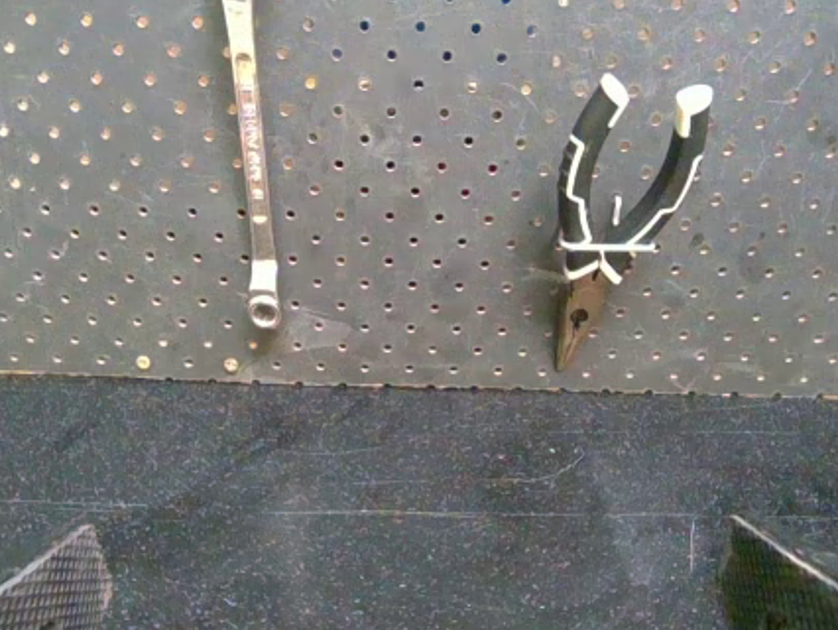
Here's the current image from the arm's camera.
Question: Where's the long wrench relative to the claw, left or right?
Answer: left

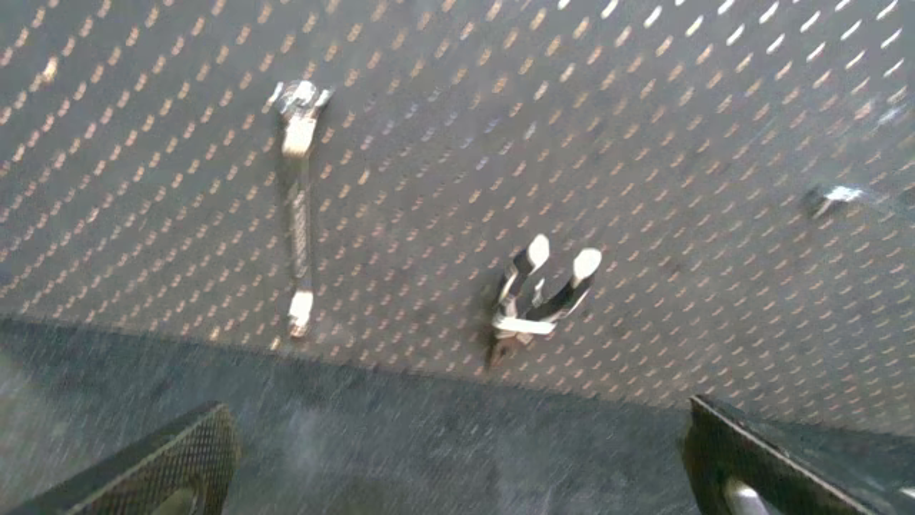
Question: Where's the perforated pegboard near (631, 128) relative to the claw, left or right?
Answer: right

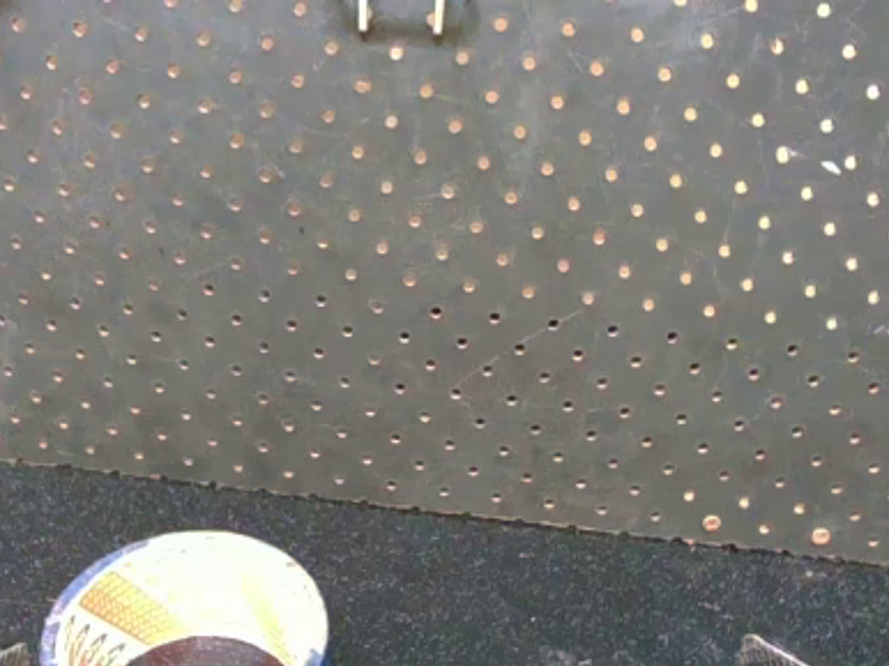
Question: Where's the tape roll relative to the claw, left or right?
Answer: left

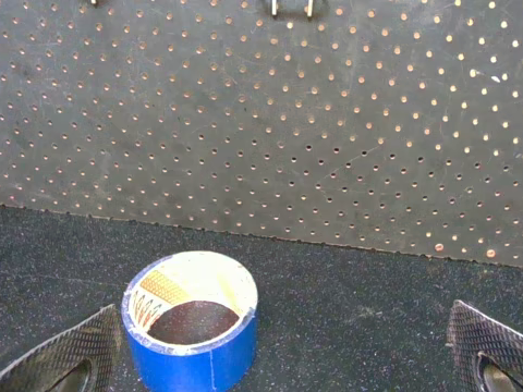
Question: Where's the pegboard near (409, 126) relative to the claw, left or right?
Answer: right

